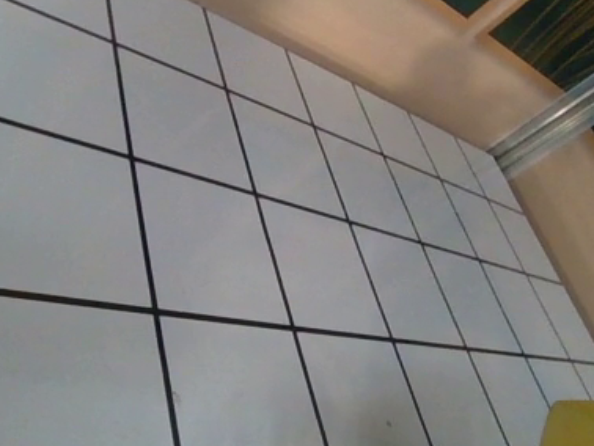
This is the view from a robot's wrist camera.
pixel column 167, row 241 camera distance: 35 cm
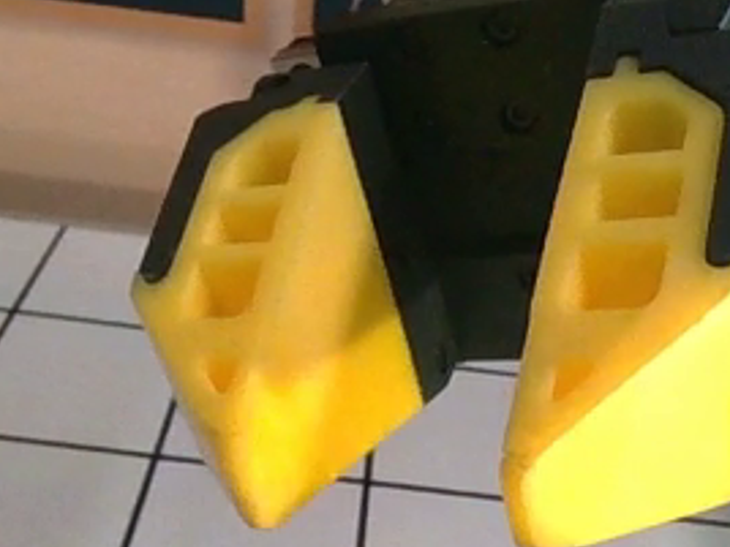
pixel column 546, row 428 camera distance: 11 cm
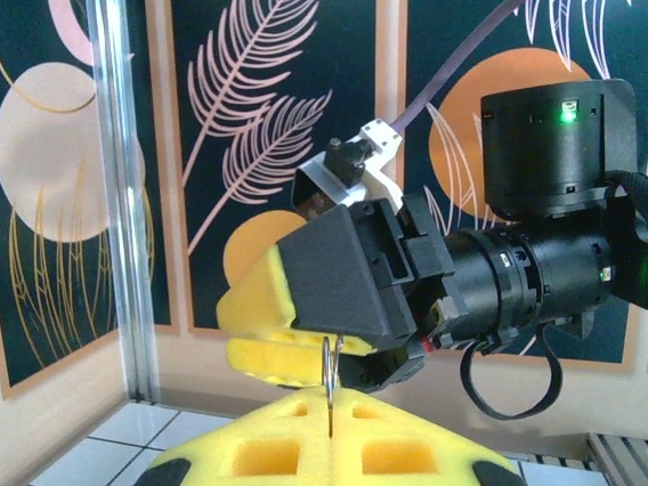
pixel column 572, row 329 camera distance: 25 cm
